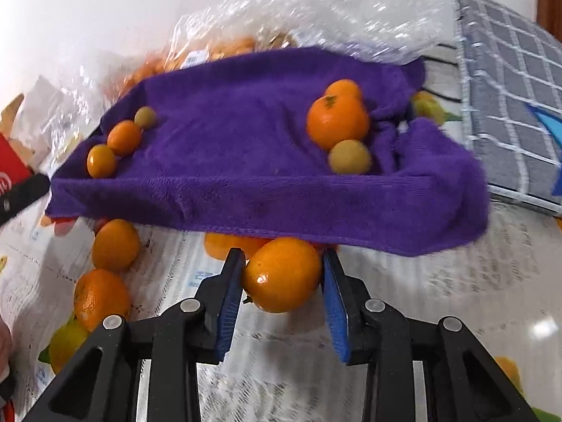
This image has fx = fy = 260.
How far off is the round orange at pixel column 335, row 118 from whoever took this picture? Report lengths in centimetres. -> 16.0 cm.
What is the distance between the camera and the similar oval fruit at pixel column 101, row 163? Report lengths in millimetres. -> 210 mm.
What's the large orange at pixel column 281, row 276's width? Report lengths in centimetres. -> 3.5 cm.
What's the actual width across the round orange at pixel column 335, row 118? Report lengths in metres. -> 0.042 m.
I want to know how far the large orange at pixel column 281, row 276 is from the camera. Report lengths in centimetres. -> 10.1 cm.
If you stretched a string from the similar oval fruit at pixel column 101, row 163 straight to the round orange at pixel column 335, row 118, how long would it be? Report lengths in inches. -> 8.5 in.
